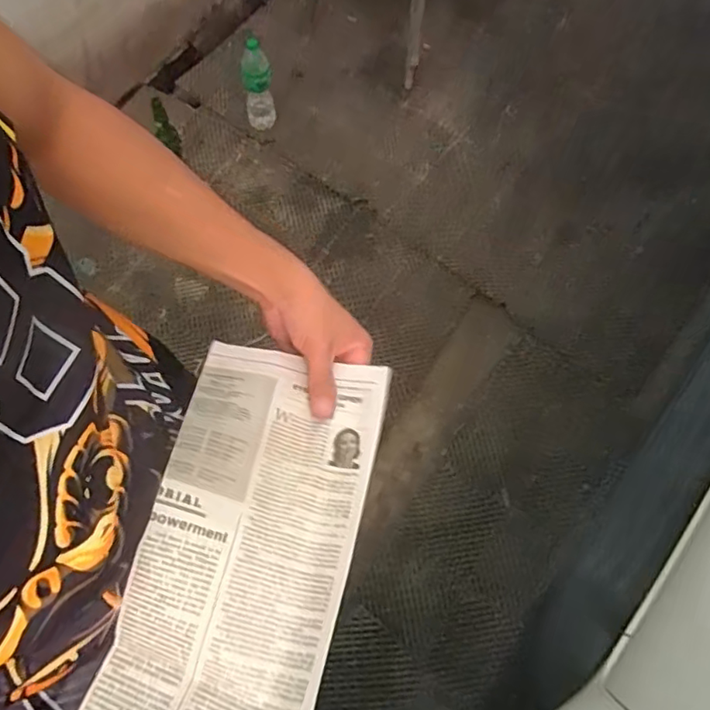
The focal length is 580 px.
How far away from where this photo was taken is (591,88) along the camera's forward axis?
201.8 centimetres

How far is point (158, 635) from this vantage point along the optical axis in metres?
0.396

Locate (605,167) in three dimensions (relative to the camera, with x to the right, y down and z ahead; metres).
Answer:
(0.698, -0.522, 1.690)

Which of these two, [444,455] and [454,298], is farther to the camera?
[454,298]

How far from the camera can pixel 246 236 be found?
1.591 ft

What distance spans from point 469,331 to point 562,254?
13.19 inches

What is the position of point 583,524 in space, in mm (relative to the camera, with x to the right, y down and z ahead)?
(499, 373, 1307)

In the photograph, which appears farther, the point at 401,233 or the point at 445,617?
the point at 401,233

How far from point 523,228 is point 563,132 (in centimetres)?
34.7

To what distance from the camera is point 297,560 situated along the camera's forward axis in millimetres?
429

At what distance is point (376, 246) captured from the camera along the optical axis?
5.226ft

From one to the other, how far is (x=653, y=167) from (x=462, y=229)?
22.05 inches

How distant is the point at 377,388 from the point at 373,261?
1.112 m

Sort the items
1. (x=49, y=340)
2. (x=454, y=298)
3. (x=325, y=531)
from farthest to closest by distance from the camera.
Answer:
(x=454, y=298) → (x=325, y=531) → (x=49, y=340)

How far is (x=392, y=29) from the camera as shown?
1.764 meters

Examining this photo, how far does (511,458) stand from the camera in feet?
4.598

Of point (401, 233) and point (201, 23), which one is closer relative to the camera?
point (401, 233)

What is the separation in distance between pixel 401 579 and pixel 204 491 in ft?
3.210

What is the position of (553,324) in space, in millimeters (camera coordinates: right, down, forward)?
(501, -77, 1515)

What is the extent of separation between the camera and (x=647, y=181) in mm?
1671

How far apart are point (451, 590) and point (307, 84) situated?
143.9cm

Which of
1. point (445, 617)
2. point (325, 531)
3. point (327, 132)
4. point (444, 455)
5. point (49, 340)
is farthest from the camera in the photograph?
point (327, 132)

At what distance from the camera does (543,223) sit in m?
1.631
